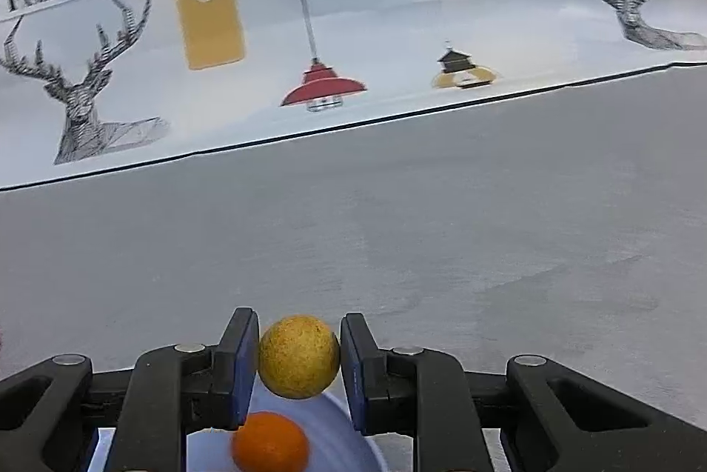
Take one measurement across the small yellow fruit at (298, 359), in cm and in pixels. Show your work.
Physical size ~ 2.2 cm
Edge pixels: (298, 315), (298, 399)
Apparent size = 399 - 315 = 84 px
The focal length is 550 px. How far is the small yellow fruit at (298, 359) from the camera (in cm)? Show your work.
Depth = focal length * physical size / apparent size = 550 * 2.2 / 84 = 14.4 cm
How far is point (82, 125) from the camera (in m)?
0.546
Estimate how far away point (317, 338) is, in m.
0.135
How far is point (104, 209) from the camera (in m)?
0.440
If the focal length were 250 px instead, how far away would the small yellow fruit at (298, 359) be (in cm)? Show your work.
Depth = focal length * physical size / apparent size = 250 * 2.2 / 84 = 6.5 cm
